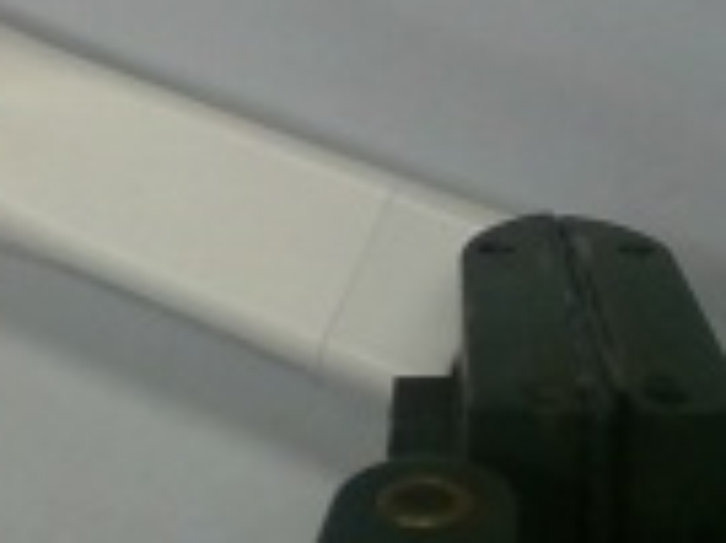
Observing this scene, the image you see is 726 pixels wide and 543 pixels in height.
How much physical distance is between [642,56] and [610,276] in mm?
45

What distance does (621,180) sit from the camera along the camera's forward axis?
0.124 metres

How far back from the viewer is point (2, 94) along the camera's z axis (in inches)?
4.62

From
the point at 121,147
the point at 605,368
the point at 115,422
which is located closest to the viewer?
the point at 605,368

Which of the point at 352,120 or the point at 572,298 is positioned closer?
the point at 572,298

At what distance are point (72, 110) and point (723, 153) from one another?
0.217 feet

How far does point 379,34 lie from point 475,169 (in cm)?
2.1

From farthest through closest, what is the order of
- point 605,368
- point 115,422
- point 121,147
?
1. point 115,422
2. point 121,147
3. point 605,368

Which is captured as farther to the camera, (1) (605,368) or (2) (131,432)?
(2) (131,432)

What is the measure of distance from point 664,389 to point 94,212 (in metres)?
0.062

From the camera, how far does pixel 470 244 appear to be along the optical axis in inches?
3.81

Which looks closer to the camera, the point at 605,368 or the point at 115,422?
the point at 605,368

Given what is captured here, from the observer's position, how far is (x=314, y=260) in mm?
102

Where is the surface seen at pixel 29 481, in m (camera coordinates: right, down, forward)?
(-0.036, 0.023, 0.132)

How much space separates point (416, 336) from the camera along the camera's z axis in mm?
97

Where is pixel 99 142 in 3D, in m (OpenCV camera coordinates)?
(-0.024, -0.012, 0.111)

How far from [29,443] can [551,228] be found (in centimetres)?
6.3

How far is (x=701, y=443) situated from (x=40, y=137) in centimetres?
7.1

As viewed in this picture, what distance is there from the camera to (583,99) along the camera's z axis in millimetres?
127

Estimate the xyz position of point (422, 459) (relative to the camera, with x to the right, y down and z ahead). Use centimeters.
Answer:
(0.4, 1.2, 7.6)

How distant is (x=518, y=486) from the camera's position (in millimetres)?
76

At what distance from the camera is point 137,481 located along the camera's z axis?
0.129 m

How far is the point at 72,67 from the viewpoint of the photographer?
11.7 centimetres
